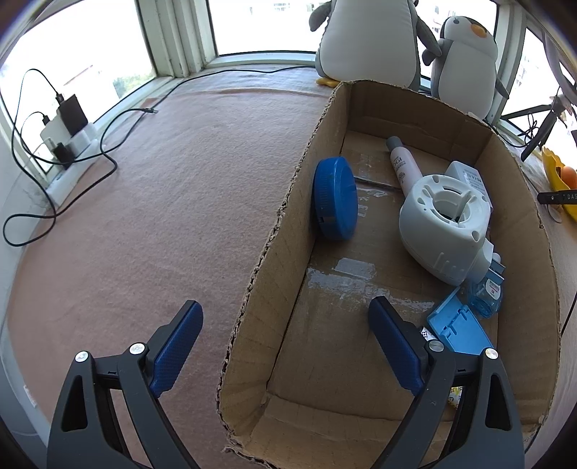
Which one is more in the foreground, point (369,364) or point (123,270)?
point (369,364)

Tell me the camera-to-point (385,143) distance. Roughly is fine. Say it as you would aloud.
twenty centimetres

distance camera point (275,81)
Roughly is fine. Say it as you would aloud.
thirty-two centimetres

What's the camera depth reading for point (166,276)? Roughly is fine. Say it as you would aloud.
fourteen centimetres

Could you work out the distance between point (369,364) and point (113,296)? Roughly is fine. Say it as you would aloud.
nineteen centimetres

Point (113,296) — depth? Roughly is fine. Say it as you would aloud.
thirteen centimetres

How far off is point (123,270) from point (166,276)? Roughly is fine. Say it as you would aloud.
five centimetres

